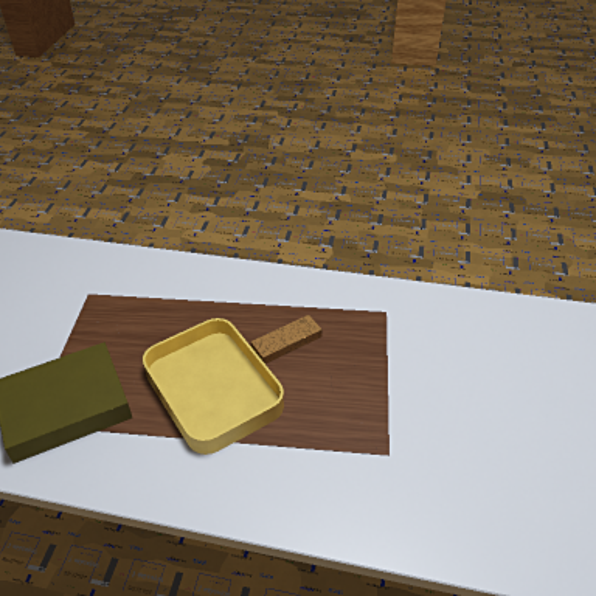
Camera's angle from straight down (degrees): 45
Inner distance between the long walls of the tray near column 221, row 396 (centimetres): 16
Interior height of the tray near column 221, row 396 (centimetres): 3
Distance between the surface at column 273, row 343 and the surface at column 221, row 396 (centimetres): 13
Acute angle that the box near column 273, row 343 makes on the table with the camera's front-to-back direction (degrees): 57
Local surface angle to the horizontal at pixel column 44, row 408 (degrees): 0
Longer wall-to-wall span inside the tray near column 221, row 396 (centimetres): 21
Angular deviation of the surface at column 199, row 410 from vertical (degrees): 90
